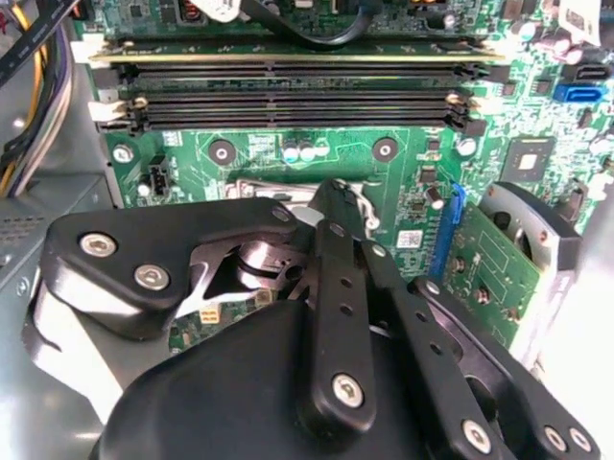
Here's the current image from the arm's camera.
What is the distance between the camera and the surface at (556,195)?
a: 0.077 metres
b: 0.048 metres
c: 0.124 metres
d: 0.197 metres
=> d
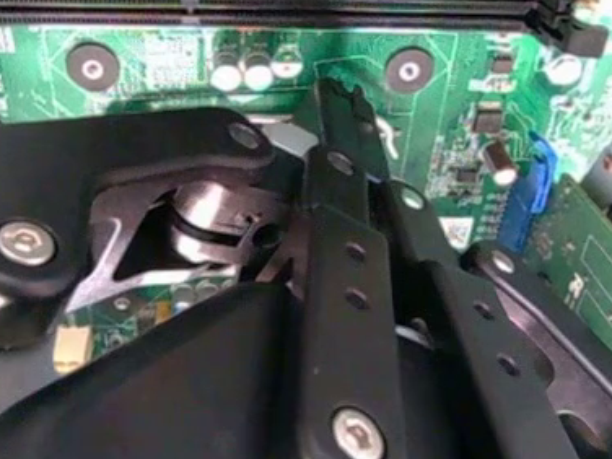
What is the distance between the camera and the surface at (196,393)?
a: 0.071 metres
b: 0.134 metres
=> a
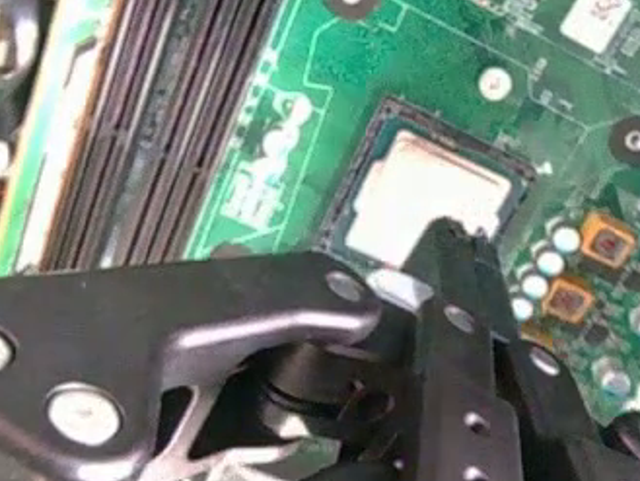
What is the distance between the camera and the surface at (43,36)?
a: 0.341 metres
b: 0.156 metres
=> b
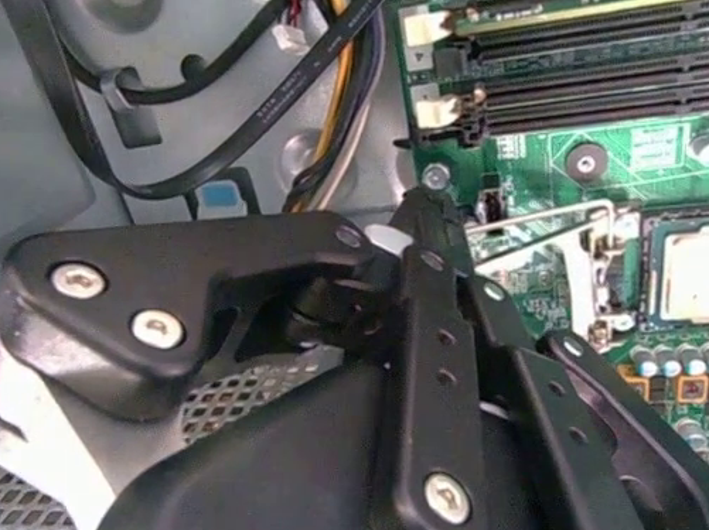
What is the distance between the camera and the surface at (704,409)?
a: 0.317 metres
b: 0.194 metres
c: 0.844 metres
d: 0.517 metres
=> b
